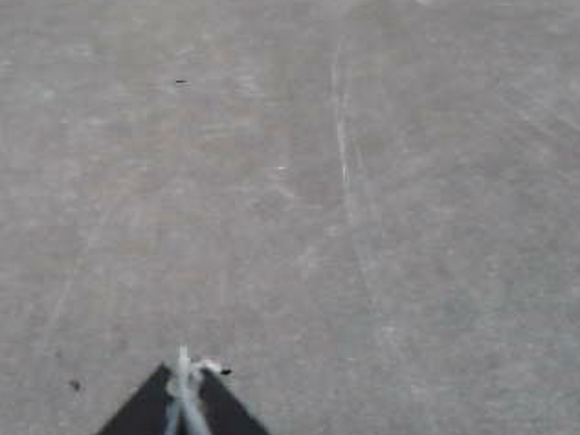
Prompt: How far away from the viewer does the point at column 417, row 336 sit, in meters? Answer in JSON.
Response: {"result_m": 0.311}

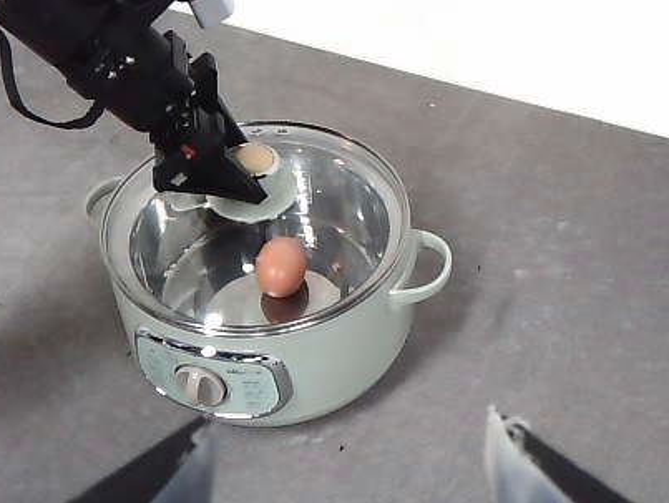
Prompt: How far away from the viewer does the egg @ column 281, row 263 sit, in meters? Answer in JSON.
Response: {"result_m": 0.623}

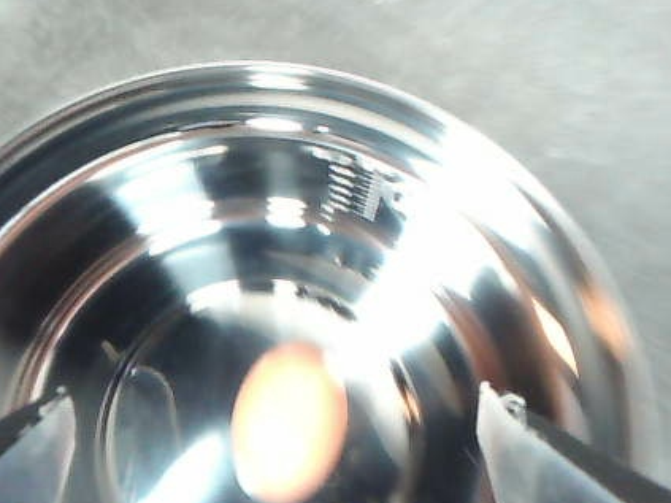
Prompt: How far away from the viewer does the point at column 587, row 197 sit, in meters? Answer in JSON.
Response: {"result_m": 0.365}

